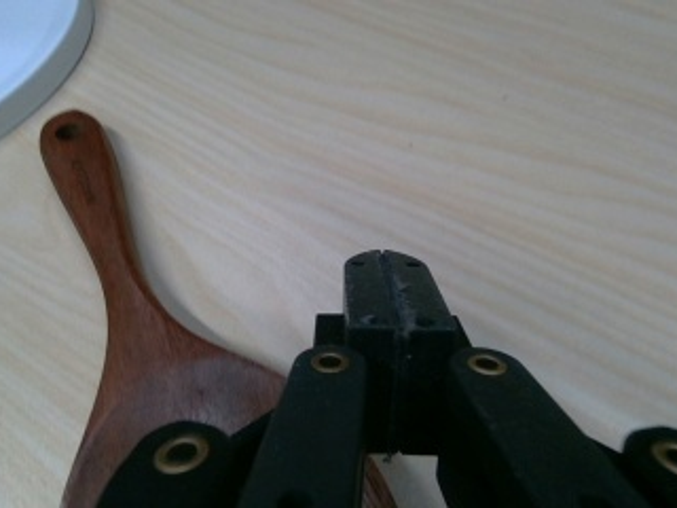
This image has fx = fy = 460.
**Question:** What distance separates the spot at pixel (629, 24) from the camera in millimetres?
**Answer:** About 220 millimetres

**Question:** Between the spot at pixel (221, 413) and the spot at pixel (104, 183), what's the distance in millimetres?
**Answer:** About 107 millimetres

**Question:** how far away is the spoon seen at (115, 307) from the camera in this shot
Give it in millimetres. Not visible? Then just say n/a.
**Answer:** About 138 millimetres

